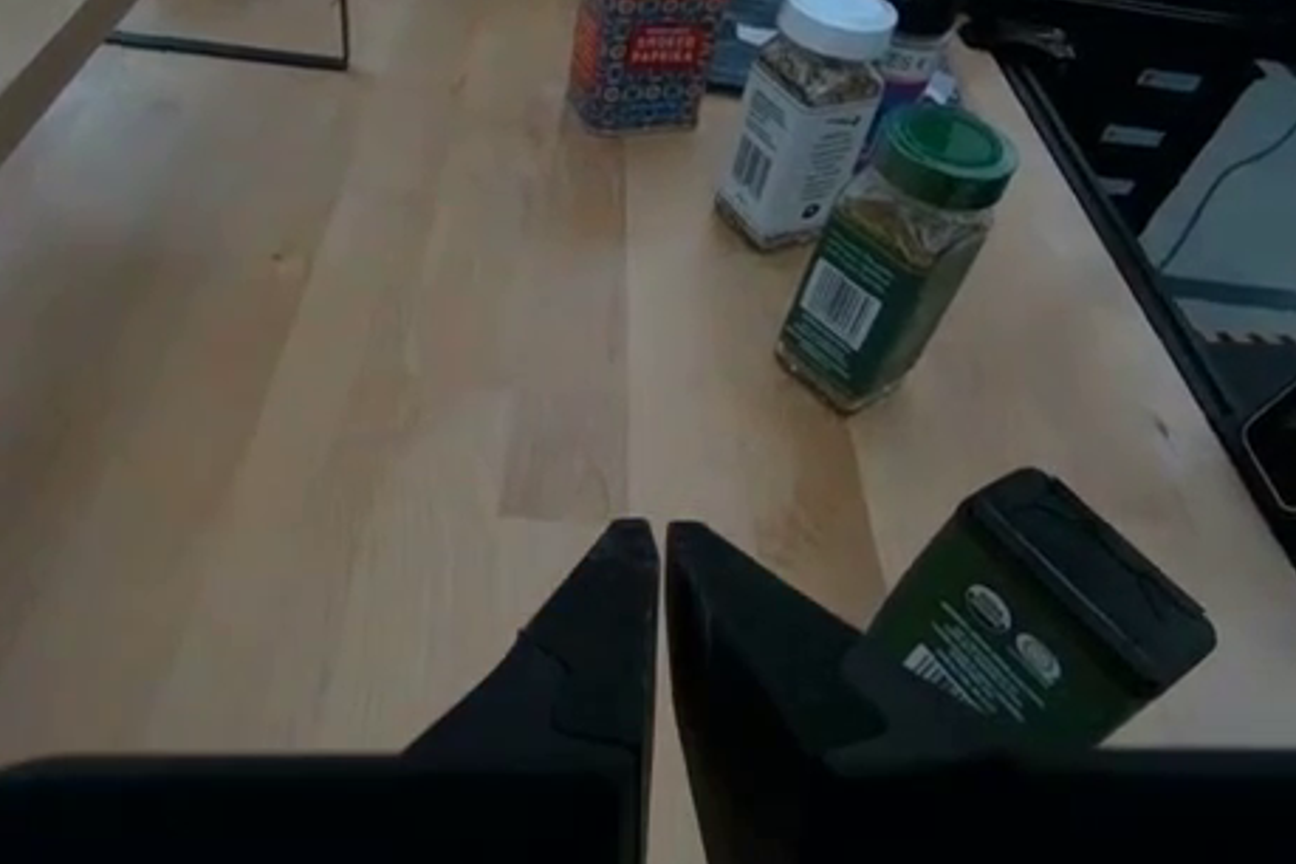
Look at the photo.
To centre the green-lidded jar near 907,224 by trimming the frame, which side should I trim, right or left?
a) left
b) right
a) left
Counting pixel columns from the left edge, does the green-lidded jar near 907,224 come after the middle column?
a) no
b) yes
b) yes
